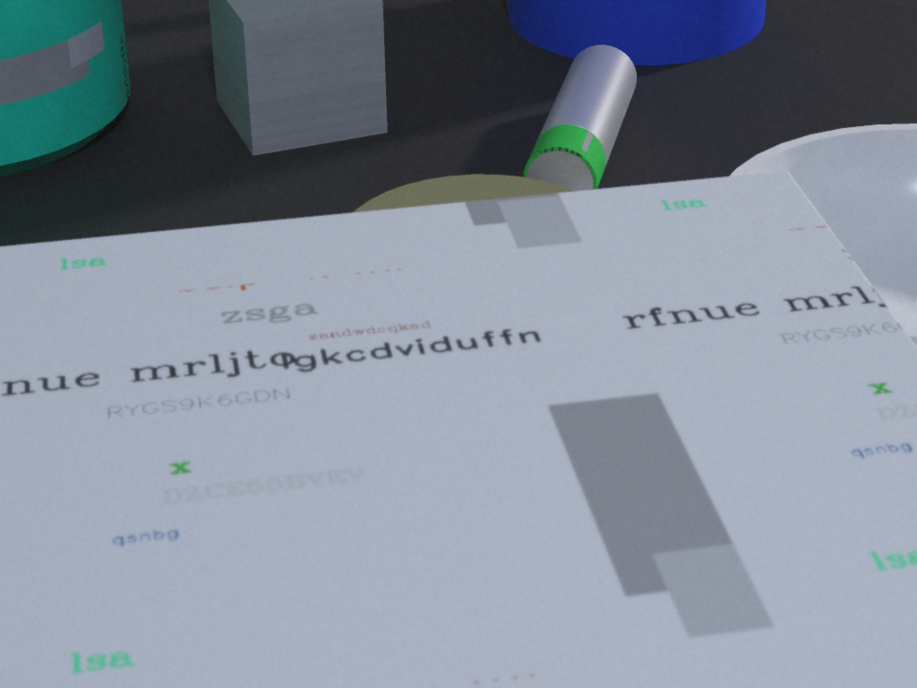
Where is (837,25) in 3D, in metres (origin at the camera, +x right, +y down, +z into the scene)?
(0.112, -0.094, 0.594)

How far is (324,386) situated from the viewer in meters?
0.313

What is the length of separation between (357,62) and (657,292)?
205 mm

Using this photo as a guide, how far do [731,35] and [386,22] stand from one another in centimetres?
10.3

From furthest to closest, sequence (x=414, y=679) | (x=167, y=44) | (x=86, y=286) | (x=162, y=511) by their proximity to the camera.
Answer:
(x=167, y=44) > (x=86, y=286) > (x=162, y=511) > (x=414, y=679)

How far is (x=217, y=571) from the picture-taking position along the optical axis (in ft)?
0.894

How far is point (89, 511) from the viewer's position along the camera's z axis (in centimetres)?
28.5

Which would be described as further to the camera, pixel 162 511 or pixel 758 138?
pixel 758 138

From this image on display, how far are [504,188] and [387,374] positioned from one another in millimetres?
154

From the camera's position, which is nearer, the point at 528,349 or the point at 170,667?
the point at 170,667

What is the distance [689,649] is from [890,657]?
0.025m

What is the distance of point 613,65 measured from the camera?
0.528 m

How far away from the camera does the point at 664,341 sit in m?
0.323

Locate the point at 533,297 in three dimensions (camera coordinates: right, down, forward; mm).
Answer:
(13, -8, 335)

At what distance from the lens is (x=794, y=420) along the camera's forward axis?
0.302 meters

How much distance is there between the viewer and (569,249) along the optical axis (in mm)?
350

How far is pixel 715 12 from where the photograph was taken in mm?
568
